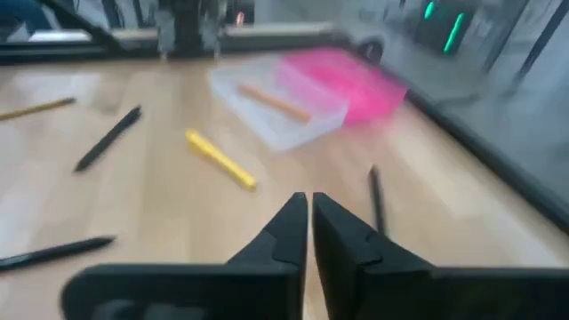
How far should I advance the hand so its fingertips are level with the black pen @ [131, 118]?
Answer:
31.4 centimetres.
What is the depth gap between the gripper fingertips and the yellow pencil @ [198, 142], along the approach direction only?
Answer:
26.4 centimetres.
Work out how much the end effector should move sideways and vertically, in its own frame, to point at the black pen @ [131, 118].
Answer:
23.3 centimetres left, 3.7 centimetres down.
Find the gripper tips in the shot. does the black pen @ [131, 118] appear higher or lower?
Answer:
Higher.
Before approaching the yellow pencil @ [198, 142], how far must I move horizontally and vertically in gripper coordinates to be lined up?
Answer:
12.3 centimetres left, 5.8 centimetres down.
